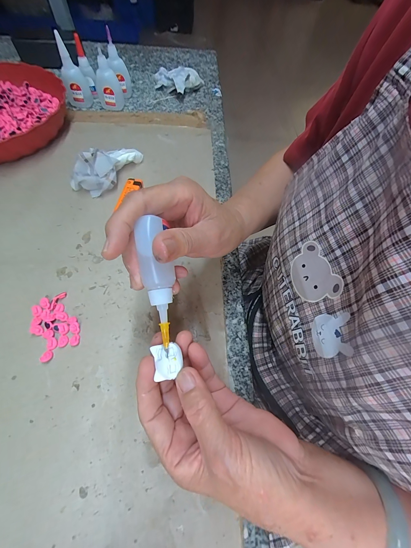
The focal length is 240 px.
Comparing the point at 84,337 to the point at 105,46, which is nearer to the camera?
the point at 84,337

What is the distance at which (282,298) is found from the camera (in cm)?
23.2

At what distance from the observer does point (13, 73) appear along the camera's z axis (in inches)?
17.46

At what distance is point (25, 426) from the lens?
0.210 m

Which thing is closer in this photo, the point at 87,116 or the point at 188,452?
the point at 188,452

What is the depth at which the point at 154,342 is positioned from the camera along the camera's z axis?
182 millimetres

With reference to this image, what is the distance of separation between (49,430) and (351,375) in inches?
9.82

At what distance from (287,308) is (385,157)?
0.135 meters

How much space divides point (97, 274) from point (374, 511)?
1.028ft

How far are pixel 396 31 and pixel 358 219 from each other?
12.8cm

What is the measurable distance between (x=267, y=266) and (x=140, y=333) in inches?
6.20

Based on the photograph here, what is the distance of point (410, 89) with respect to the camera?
5.93 inches

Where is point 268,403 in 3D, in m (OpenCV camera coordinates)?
(0.076, 0.157, 0.290)

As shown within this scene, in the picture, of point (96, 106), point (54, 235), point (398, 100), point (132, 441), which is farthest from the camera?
point (96, 106)

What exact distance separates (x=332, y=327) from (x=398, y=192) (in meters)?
0.097

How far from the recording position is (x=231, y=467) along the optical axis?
138 millimetres

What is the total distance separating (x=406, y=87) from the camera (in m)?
0.152

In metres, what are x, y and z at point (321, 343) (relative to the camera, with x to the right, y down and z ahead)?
(0.089, 0.054, 0.184)

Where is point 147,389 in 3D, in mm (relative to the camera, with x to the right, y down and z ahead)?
(-41, 82, 171)

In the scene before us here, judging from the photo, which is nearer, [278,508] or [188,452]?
[278,508]

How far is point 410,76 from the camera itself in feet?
0.498

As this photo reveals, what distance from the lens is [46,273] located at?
0.943 feet

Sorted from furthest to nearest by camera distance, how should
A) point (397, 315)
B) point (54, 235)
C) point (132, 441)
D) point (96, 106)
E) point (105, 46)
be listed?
point (105, 46)
point (96, 106)
point (54, 235)
point (132, 441)
point (397, 315)
